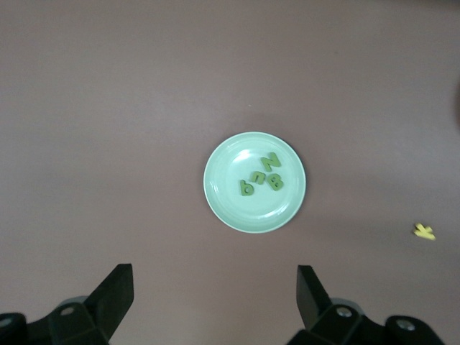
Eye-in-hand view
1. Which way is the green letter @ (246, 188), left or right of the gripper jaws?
right
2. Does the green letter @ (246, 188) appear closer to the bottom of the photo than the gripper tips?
no
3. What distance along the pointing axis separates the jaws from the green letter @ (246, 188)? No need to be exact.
40cm
